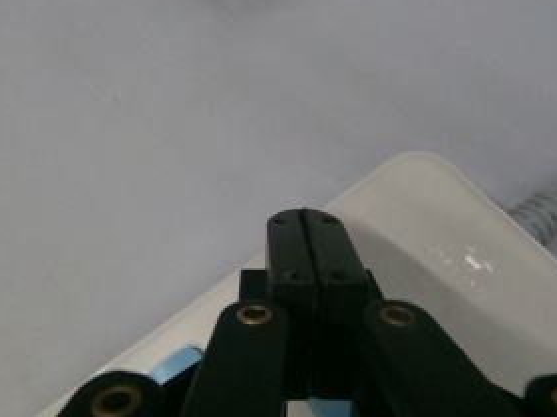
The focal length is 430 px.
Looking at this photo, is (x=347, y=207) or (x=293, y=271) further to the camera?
(x=347, y=207)

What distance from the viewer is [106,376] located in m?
0.059

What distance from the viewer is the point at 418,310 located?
72mm

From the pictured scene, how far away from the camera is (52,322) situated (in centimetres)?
15.7

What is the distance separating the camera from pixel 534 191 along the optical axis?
0.142 metres

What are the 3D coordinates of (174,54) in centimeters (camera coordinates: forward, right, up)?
(19.8, -4.9, 7.1)

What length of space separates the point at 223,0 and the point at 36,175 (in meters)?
0.119

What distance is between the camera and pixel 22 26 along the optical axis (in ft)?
0.756

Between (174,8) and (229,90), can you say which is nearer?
(229,90)

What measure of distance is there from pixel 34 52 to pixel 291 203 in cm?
16.7

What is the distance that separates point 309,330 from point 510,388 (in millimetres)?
53

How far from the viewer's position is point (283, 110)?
6.84 inches

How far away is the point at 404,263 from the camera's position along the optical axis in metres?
0.113

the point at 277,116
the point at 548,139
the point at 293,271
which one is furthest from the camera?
the point at 277,116

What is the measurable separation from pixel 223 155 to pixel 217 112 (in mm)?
22

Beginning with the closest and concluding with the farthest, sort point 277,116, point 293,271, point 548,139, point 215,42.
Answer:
point 293,271 < point 548,139 < point 277,116 < point 215,42

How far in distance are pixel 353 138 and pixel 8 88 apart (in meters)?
0.176

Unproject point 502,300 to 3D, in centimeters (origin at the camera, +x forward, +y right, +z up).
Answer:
(10.5, 5.3, -2.2)

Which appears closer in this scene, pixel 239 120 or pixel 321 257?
pixel 321 257

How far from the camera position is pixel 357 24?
0.602 ft

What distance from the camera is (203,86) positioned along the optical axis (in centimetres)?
18.7

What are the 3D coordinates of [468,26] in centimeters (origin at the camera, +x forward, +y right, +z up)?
(17.2, 7.4, 7.1)

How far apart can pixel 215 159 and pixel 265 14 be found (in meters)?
0.076
